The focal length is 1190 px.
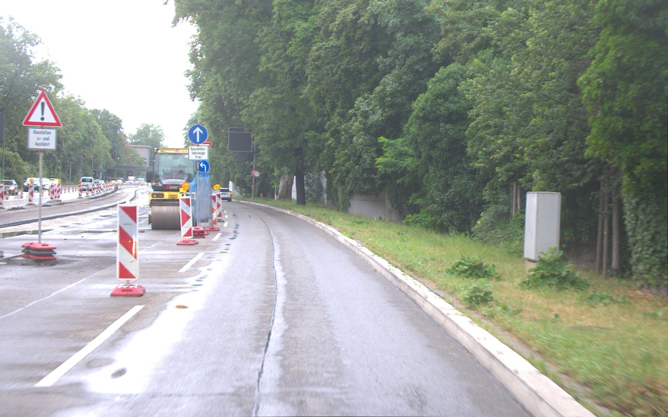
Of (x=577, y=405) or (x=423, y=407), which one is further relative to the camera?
(x=423, y=407)

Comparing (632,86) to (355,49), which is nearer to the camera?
(632,86)

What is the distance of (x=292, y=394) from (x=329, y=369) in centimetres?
134

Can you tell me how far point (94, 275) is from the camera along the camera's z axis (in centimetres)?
1957

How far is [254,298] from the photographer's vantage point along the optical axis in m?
16.0

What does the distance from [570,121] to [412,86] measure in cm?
2215

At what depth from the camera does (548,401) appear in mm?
7886

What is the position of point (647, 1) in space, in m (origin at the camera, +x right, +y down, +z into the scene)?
(3.92, -2.50, 14.81)

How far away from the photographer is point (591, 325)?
39.6 feet

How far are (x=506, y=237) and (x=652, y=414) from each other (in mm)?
22781

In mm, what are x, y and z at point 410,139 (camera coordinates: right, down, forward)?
(2847, -2337, 43404)

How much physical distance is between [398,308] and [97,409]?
294 inches

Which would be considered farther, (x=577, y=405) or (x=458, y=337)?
(x=458, y=337)

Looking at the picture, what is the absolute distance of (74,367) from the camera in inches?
389

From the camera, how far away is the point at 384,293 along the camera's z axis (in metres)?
17.1

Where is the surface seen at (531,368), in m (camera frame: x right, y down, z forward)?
(1.54, 1.26, 9.19)

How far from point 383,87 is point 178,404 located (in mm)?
42551

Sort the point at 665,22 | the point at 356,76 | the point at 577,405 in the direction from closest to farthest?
1. the point at 577,405
2. the point at 665,22
3. the point at 356,76

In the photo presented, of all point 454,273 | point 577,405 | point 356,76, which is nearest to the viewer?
point 577,405

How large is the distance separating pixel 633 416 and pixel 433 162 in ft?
116

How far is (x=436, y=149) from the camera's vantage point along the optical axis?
34.9 m

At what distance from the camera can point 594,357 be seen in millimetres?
8821

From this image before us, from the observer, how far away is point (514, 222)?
104 feet
